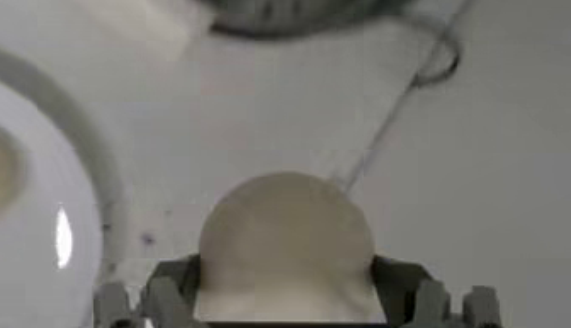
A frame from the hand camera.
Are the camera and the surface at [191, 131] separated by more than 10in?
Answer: yes
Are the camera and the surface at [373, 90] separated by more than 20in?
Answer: yes
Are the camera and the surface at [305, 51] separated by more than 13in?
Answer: yes
